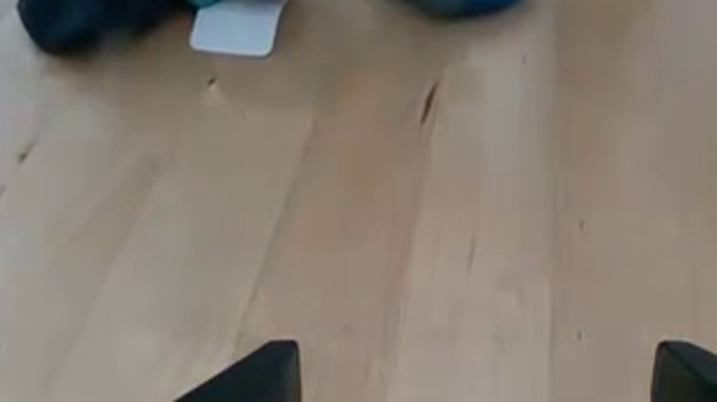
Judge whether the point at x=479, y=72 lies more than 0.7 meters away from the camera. no
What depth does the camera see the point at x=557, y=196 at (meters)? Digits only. 0.276
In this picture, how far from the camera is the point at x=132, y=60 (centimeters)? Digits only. 32.5
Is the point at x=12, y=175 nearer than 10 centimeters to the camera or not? no
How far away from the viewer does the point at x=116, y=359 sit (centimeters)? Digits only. 22.4
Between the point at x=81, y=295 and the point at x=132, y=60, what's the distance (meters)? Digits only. 0.123
